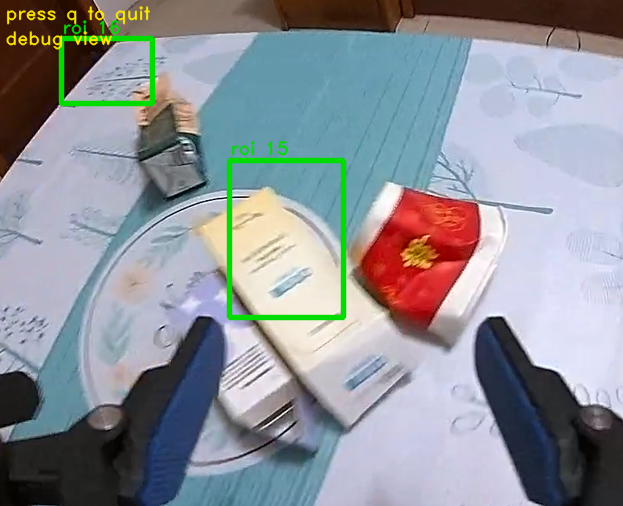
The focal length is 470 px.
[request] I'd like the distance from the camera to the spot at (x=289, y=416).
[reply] 22.3 cm
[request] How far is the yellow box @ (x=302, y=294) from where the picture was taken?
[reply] 23.4 cm
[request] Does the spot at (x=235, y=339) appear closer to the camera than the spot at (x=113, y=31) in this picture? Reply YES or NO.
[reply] YES
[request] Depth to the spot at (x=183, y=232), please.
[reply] 33.4 cm
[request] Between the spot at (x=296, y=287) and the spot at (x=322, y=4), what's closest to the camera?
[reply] The spot at (x=296, y=287)
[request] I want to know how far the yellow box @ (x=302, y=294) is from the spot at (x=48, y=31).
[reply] 230.7 cm
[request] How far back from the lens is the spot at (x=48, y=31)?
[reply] 181.8 cm
